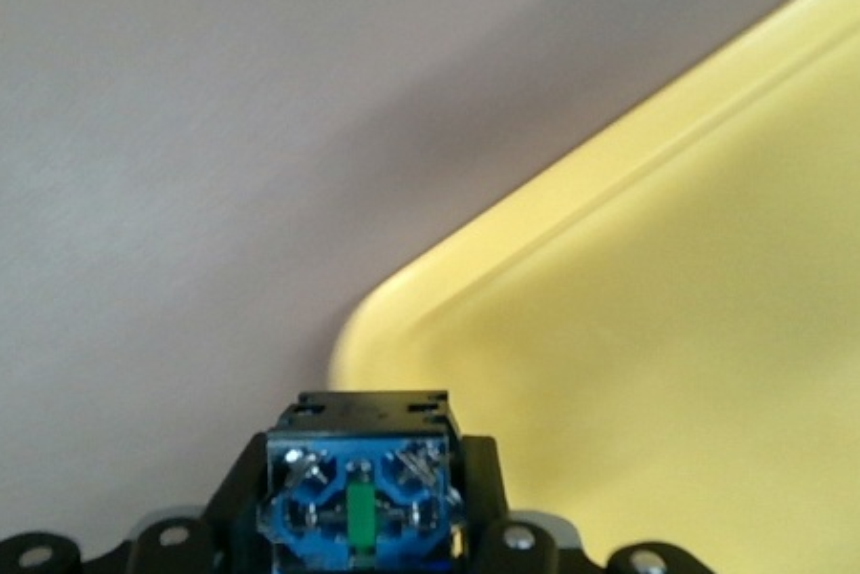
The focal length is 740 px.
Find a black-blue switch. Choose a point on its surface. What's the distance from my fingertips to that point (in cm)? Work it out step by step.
Where the fingertips would meet: pixel (376, 479), depth ~ 16.4 cm
Black-blue switch: pixel (360, 504), depth ~ 12.3 cm
Ahead = object depth - fingertip depth = 12.3 - 16.4 = -4.1 cm
Right of the fingertips ~ 0.0 cm
Down from the fingertips ~ -1.1 cm
Distance = sqrt(ahead**2 + right**2 + down**2) = sqrt((-4.1)**2 + 0.0**2 + (-1.1)**2) = 4.2 cm
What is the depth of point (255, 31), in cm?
22.4
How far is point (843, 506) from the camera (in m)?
0.244
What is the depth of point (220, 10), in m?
0.223
